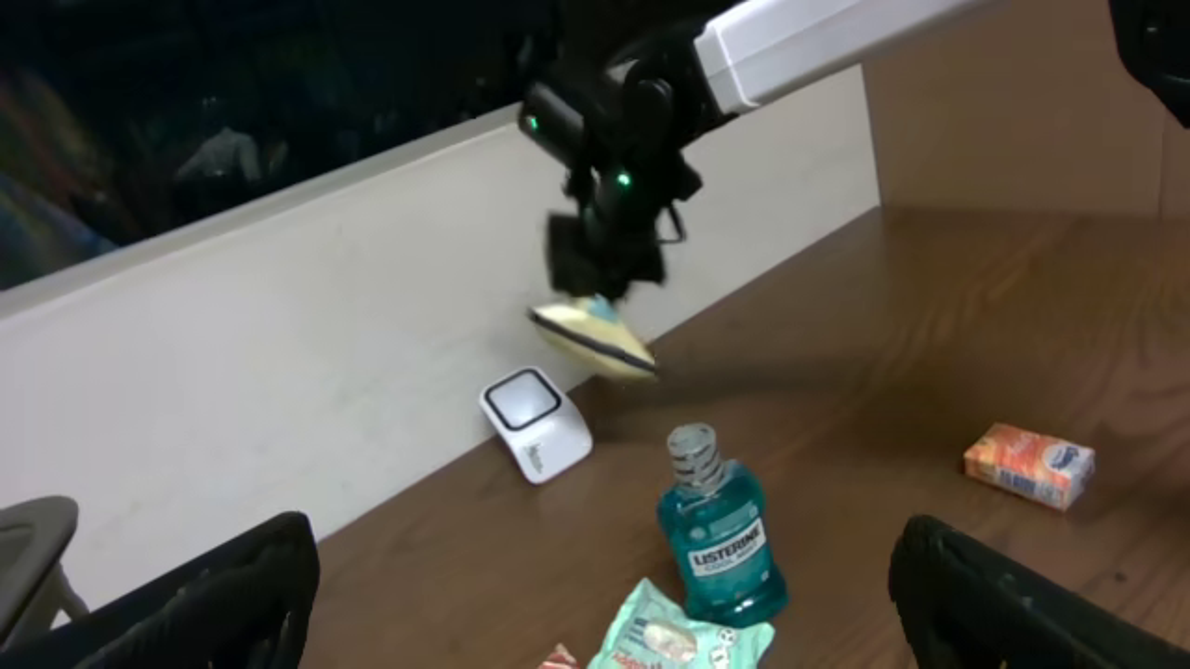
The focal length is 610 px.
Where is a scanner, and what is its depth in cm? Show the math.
Location: (536, 426)
Edges: (508, 375), (568, 470)
Size in the image = sqrt((568 - 508)^2 + (470 - 375)^2) = 112 px
True size ≈ 13.5 cm
Depth = focal length * true size / size in the image = 610 * 13.5 / 112 = 73.5 cm
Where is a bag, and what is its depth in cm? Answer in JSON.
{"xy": [595, 339], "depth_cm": 51.4}
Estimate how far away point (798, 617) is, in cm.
44.3
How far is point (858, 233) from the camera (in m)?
1.029
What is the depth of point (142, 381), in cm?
58.9
